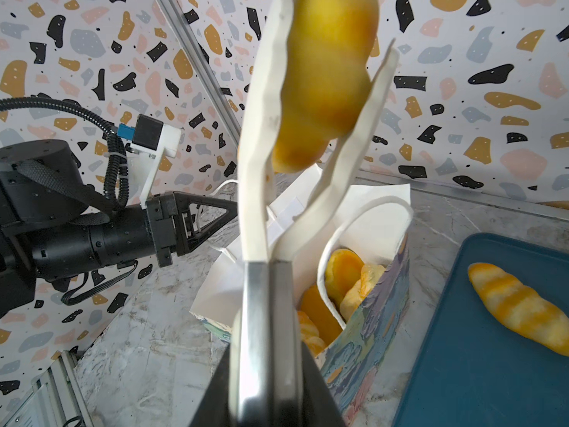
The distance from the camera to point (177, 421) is 0.44 metres.
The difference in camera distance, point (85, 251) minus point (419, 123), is -0.27 metres.
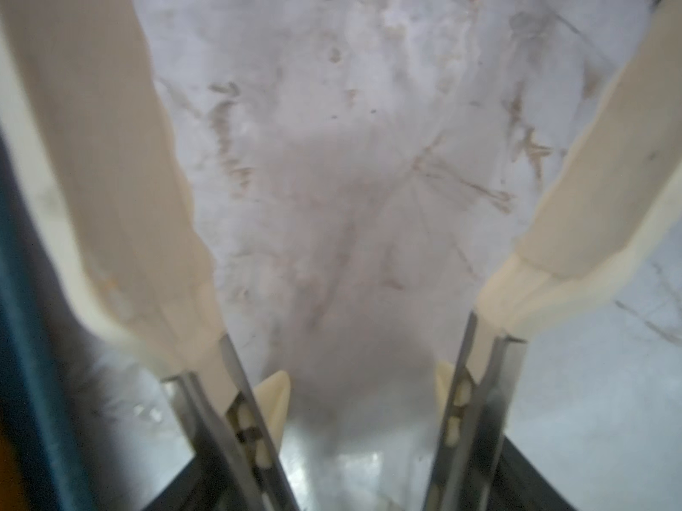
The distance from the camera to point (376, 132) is 0.10 metres.
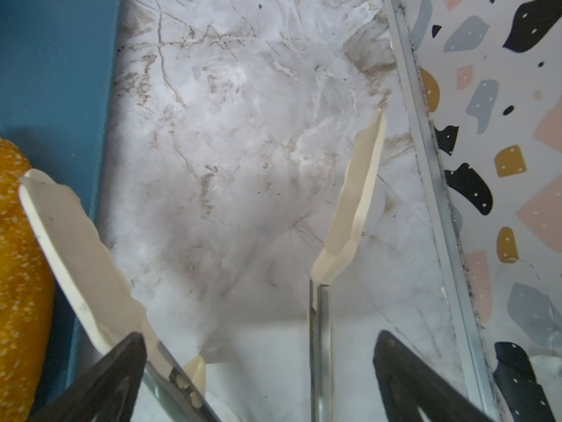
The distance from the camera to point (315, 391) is 0.15 metres.
